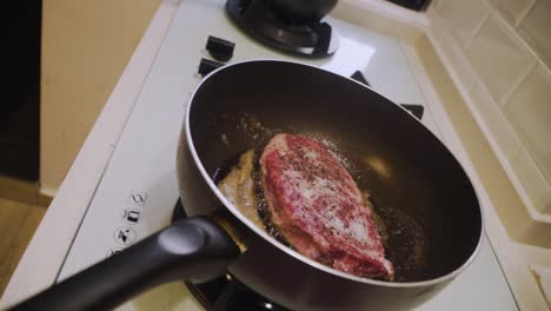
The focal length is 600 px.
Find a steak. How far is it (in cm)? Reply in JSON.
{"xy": [320, 207], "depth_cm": 48.2}
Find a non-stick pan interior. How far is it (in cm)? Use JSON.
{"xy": [359, 141], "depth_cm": 59.5}
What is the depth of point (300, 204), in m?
0.473
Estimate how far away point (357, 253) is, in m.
0.455
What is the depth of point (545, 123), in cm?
62.1
